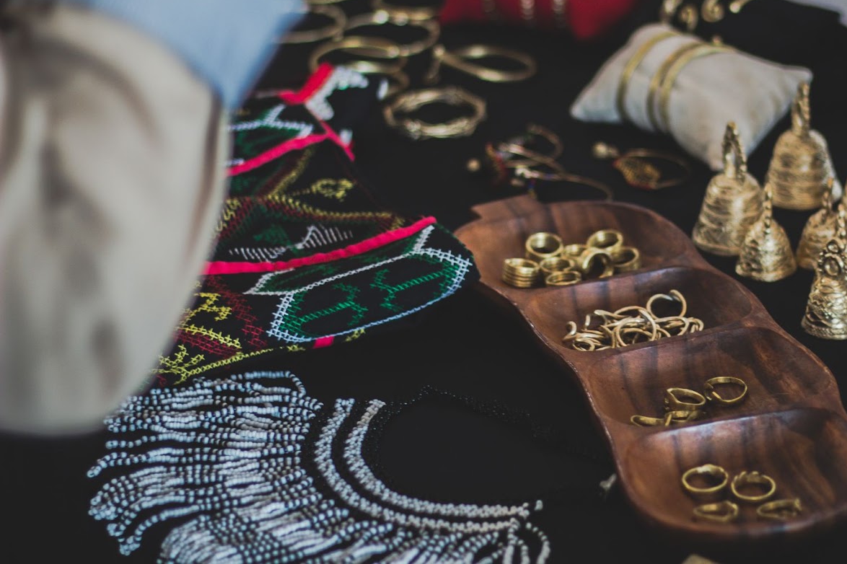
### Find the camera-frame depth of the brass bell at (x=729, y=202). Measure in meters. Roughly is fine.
The depth is 1.02 meters.

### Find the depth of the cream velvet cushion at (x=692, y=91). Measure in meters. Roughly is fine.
The depth is 1.12 meters.

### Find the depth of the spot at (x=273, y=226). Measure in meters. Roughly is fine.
The depth is 1.00 meters.

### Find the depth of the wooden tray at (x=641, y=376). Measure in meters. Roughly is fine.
The depth is 0.90 meters.

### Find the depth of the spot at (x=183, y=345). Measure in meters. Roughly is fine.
The depth is 0.90 meters.

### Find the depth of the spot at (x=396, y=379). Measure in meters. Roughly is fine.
The depth is 0.92 meters.

